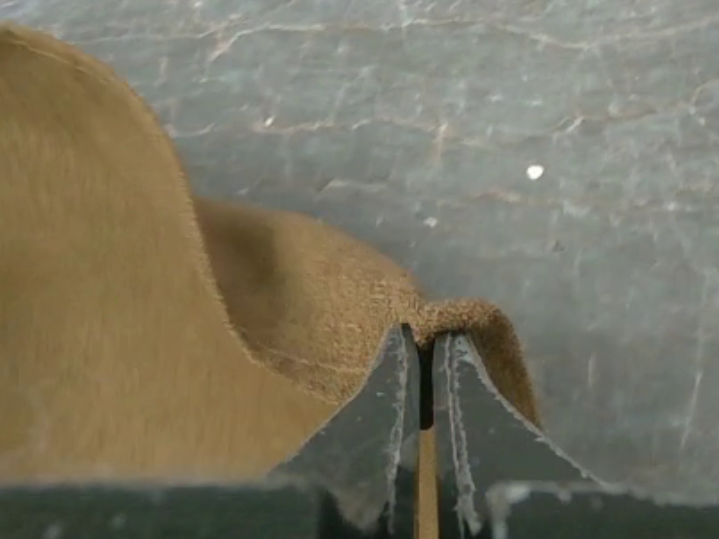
**I want to know how far the surface at (x=589, y=530) is from the camera. Answer in a sentence.**
The distance between the lens and the surface at (x=589, y=530) is 32 millimetres.

**How much distance lies between the surface at (x=373, y=436) and the surface at (x=452, y=199), point to point? Answer in a sentence.**
Going straight from the surface at (x=373, y=436) to the surface at (x=452, y=199) covers 287 millimetres.

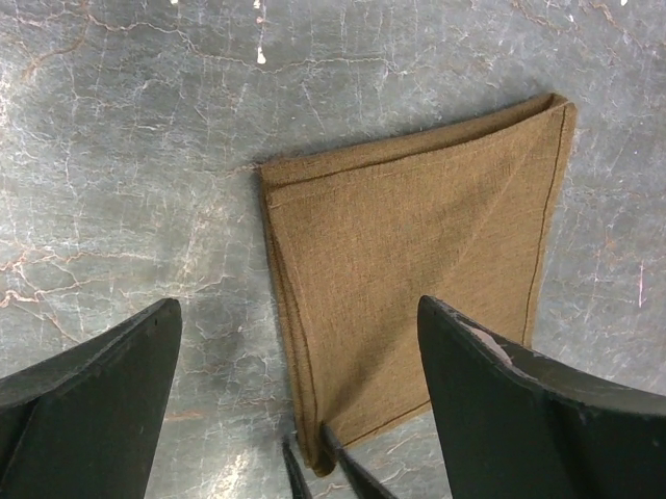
**I want to know how far the surface at (x=228, y=154) is from the camera. Answer in a sentence.**
The distance between the lens and the surface at (x=228, y=154) is 236 millimetres.

**How much distance lies between the surface at (x=228, y=154) and the surface at (x=295, y=121), point to point? Answer in a sentence.**
Going straight from the surface at (x=228, y=154) to the surface at (x=295, y=121) covers 42 millimetres.

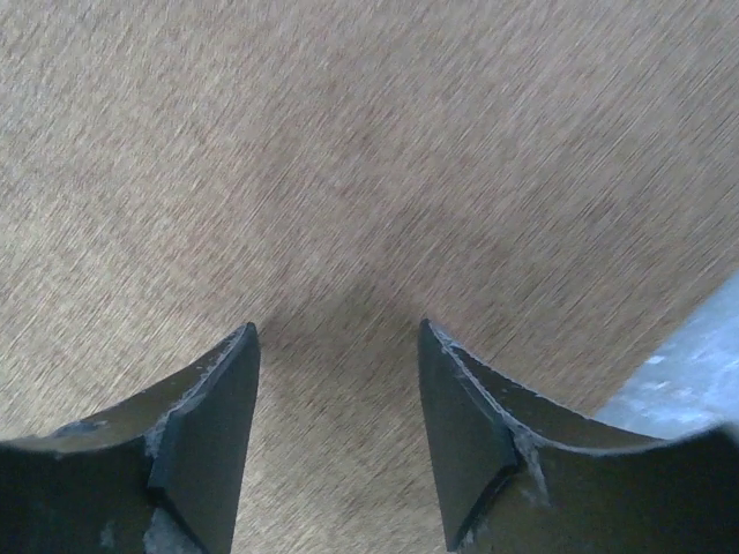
**I want to know how far the surface at (x=510, y=85) is from the camera. Answer in a sentence.**
The distance between the lens and the surface at (x=510, y=85) is 152 millimetres.

**How much distance lies between the surface at (x=94, y=65) and the surface at (x=510, y=85), point to point? Answer in a sentence.**
Going straight from the surface at (x=94, y=65) to the surface at (x=510, y=85) covers 131 millimetres.

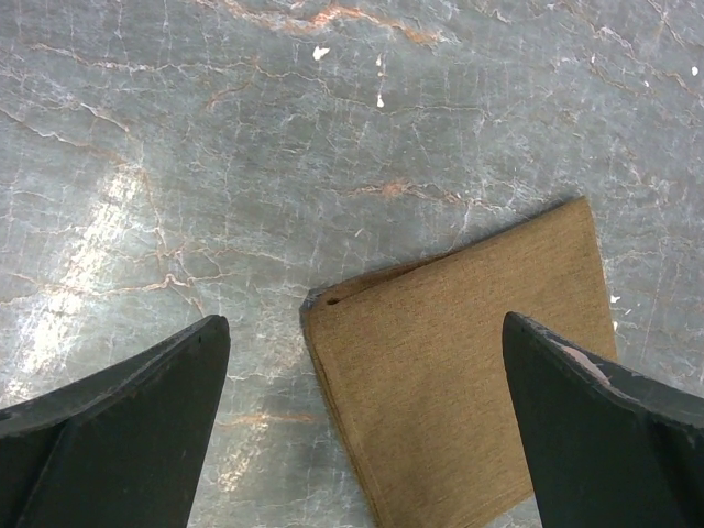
**I want to know how far the surface at (x=307, y=24) is from the camera. Answer in a sentence.**
The distance between the lens and the surface at (x=307, y=24) is 284 millimetres.

**How much distance lies between the surface at (x=206, y=70) and the surface at (x=96, y=323), point to point? Answer in a sentence.**
Going straight from the surface at (x=206, y=70) to the surface at (x=96, y=323) covers 158 millimetres.

